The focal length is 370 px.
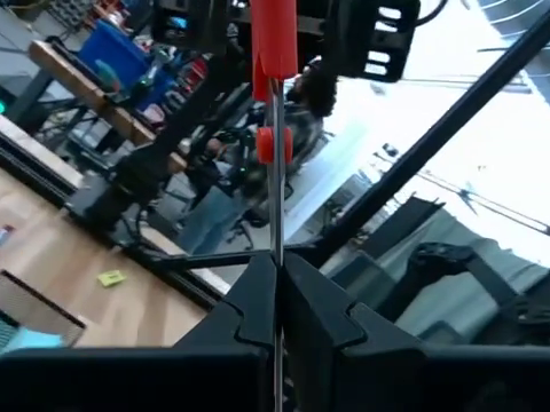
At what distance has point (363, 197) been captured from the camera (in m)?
0.710

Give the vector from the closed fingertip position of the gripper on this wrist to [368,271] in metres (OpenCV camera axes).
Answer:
(0.637, 0.435, 2.492)

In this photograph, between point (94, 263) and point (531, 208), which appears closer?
point (94, 263)

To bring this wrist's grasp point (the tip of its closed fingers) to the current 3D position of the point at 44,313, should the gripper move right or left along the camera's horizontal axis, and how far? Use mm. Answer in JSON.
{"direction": "left", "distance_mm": 275}

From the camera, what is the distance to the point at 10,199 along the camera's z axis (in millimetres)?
534

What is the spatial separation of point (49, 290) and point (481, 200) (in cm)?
435.8

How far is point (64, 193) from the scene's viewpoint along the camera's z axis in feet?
2.073

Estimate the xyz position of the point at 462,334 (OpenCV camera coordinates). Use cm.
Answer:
(99.9, 69.0, 203.6)

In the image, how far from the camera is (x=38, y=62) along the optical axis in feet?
4.708

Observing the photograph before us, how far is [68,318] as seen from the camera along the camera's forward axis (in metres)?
0.436

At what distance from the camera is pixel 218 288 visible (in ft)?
2.643

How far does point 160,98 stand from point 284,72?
200.2 cm

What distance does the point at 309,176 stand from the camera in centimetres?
417.4

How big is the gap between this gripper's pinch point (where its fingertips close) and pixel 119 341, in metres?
0.452

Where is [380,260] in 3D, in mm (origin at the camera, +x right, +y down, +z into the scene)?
(792, 410, 2845)

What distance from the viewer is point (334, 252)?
0.720 metres

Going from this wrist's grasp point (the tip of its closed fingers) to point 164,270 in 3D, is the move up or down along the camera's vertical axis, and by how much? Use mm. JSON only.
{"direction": "down", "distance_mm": 103}

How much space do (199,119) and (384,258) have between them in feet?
8.132

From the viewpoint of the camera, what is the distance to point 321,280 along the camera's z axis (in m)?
0.085

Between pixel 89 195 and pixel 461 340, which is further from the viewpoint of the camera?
pixel 461 340

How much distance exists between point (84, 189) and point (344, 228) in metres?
0.495

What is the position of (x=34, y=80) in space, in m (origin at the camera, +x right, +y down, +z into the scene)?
(-1.007, -0.527, 1.485)

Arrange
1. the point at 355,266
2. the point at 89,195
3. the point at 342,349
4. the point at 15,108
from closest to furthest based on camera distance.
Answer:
the point at 342,349, the point at 89,195, the point at 15,108, the point at 355,266

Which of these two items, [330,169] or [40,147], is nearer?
[40,147]

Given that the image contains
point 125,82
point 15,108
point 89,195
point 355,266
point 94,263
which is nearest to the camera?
point 94,263

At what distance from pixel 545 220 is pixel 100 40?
417.7 cm

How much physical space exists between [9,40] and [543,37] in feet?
15.514
